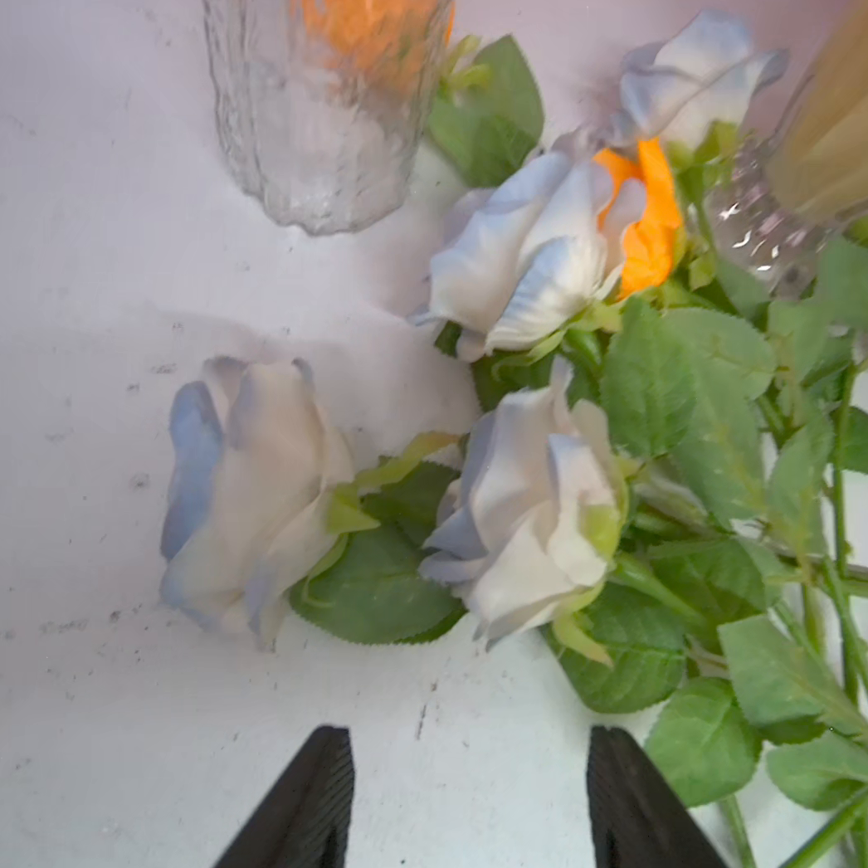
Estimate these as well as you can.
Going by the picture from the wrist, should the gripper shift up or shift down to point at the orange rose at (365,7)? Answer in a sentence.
To point right at the orange rose at (365,7), the image-frame shift for the gripper is up.
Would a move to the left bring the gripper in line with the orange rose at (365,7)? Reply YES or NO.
YES
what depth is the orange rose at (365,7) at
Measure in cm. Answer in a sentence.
From where the picture was taken, the orange rose at (365,7) is about 14.9 cm away.
